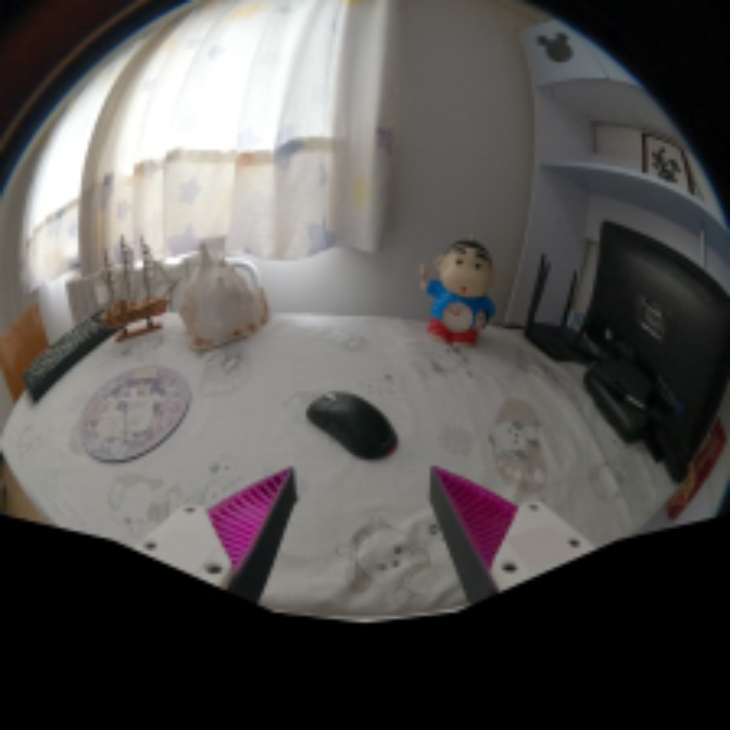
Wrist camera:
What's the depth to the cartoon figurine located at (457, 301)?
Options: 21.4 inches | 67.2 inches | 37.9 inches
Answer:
21.4 inches
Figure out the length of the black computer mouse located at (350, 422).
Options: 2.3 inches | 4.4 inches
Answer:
4.4 inches
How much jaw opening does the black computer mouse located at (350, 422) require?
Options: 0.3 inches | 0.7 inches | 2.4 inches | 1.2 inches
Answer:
2.4 inches
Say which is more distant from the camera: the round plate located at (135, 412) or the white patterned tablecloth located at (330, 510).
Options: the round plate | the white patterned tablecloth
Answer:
the round plate
